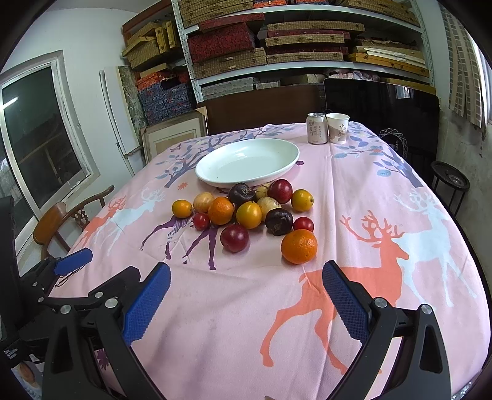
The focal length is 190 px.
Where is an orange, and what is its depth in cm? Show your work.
Position in the image: (299, 245)
Edges: (281, 251), (317, 242)
Apparent size = sqrt((317 - 281)^2 + (251 - 242)^2) = 37 px
True size: about 4.5 cm
Depth = focal length * true size / apparent size = 190 * 4.5 / 37 = 23.1 cm
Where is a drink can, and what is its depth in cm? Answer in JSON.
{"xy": [316, 120], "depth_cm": 47.9}
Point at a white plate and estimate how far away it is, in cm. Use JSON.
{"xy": [251, 161], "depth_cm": 48.7}
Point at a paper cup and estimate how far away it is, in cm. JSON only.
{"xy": [337, 121], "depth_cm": 45.1}
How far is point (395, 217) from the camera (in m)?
0.24
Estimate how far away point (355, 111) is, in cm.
95.7
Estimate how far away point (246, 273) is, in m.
0.23
